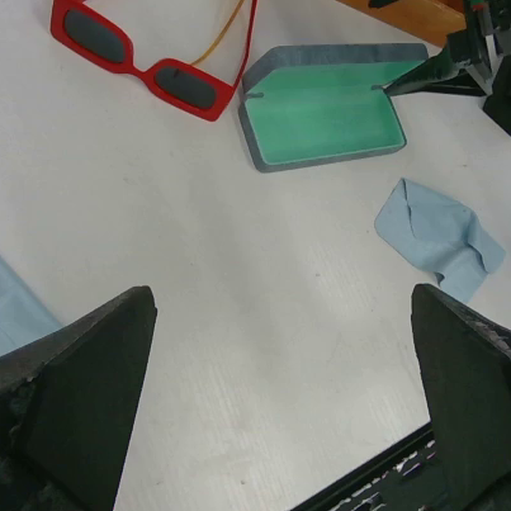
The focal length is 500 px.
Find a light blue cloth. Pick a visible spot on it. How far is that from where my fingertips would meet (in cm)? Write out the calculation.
Where the fingertips would meet: pixel (279, 293), depth ~ 14.9 cm
Light blue cloth: pixel (430, 230), depth ~ 48.2 cm
Forward = object depth - fingertip depth = 48.2 - 14.9 = 33.3 cm
Right of the fingertips ~ 14.2 cm
Down from the fingertips ~ -1.9 cm
Distance = sqrt(forward**2 + right**2 + down**2) = sqrt(33.3**2 + 14.2**2 + (-1.9)**2) = 36.3 cm
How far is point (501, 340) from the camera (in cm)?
9.7
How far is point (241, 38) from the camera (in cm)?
45.1
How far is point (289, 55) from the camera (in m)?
0.363
